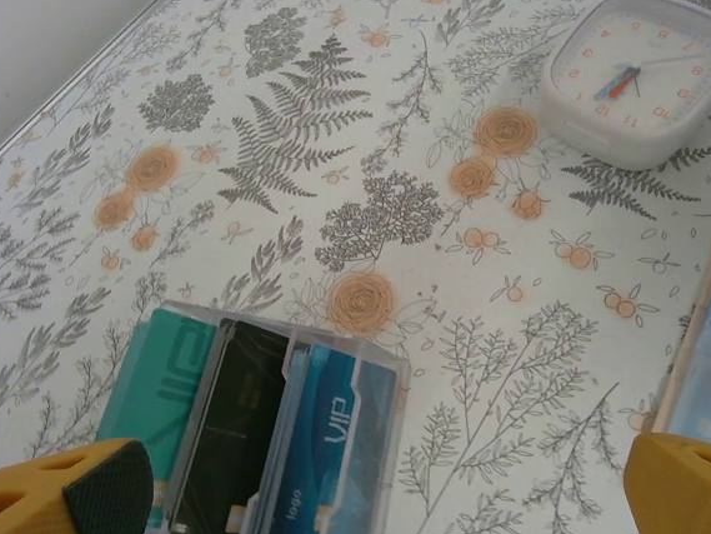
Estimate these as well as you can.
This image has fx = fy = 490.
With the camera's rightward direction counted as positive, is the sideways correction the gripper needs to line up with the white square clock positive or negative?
positive
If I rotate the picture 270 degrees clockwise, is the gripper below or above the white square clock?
below
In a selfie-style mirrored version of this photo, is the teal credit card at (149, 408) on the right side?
yes
